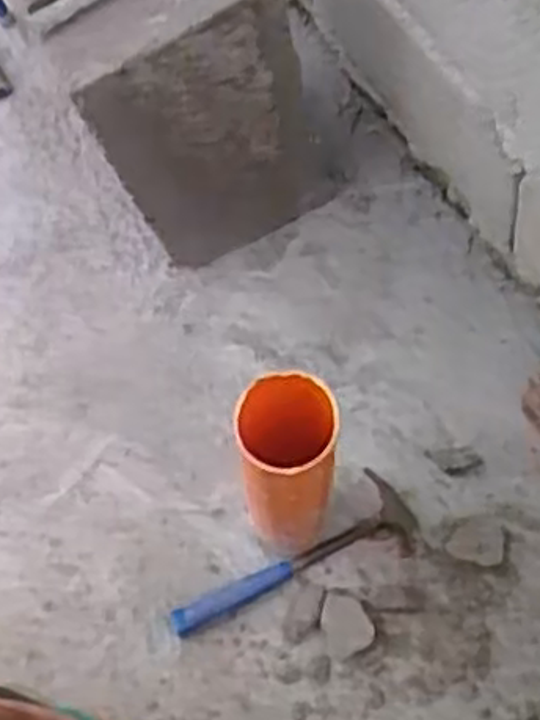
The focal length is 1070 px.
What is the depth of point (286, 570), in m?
1.079
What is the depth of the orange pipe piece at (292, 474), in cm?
97.1
